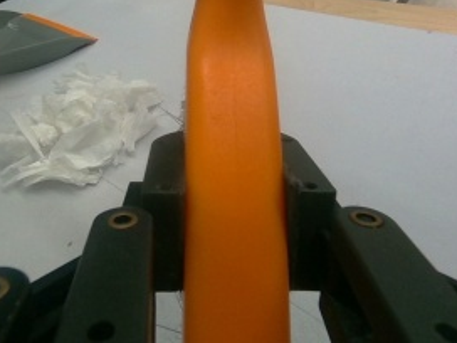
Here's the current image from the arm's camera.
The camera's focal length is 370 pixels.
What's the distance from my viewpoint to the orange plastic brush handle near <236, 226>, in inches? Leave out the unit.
3.0
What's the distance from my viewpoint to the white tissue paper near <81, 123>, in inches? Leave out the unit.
10.8
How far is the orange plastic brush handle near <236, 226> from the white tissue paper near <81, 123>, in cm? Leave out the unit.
21.9
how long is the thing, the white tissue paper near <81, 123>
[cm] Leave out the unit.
13.4
